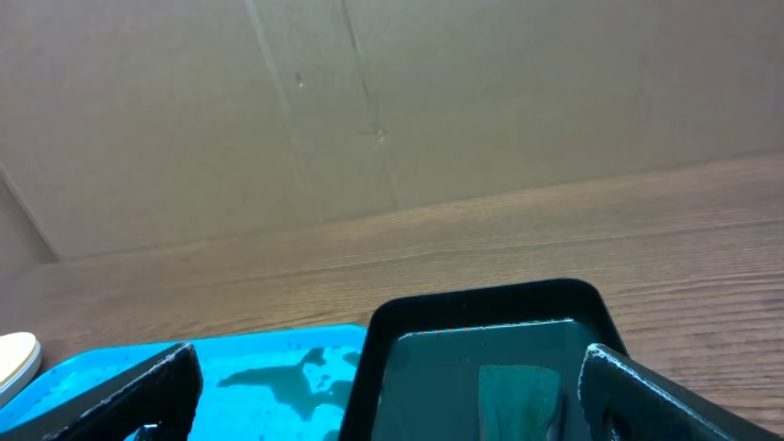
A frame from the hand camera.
Question: What's the forward offset of the light blue plate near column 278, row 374 from the fingertips along the tool axis? Answer in millimeters.
Answer: 206

Question: How much should the hand move up or down, in its own frame, to line up with the light blue plate? Answer in millimeters.
Answer: 217 down

Question: What's the depth to the green sponge? Answer in millimeters.
Answer: 259

